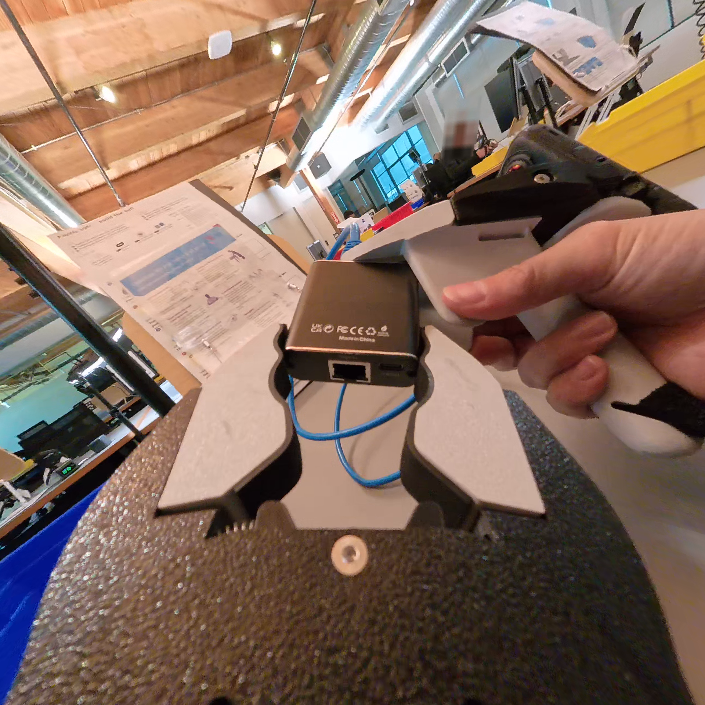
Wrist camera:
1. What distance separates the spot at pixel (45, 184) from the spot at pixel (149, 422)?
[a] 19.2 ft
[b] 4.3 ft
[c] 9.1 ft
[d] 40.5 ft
[c] 9.1 ft
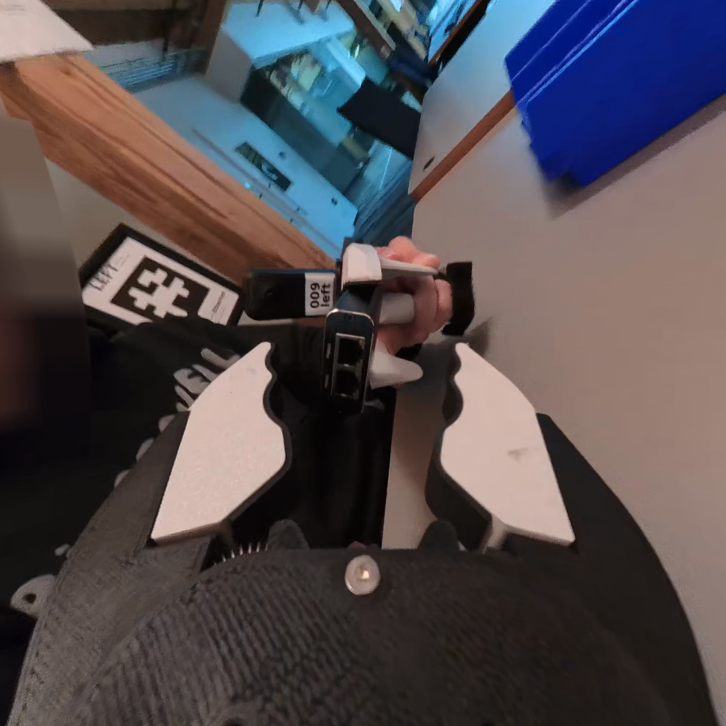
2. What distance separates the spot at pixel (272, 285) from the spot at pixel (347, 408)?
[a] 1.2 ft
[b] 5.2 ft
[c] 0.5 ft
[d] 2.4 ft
[c] 0.5 ft
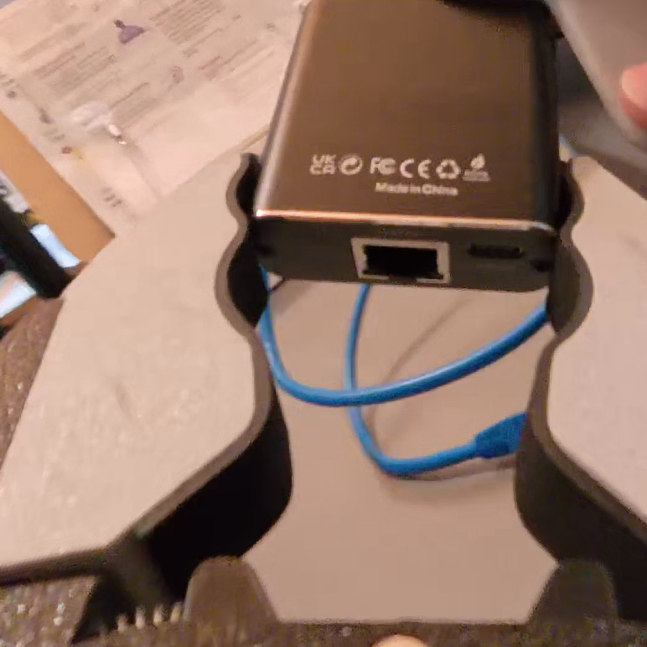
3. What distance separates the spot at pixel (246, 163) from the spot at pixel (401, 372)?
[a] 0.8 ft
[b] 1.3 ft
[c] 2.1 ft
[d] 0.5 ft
[a] 0.8 ft
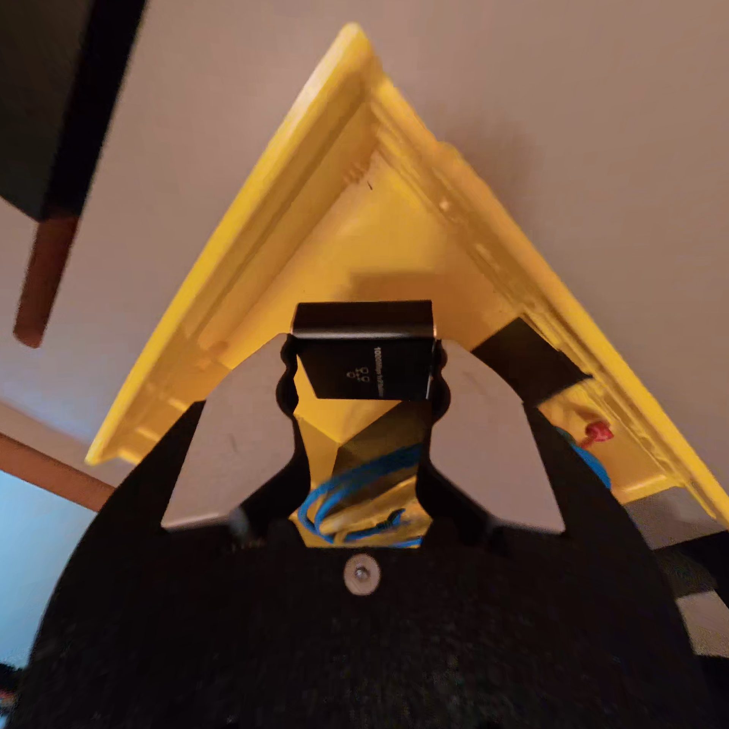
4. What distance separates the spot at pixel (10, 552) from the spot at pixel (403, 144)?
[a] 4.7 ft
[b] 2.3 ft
[b] 2.3 ft
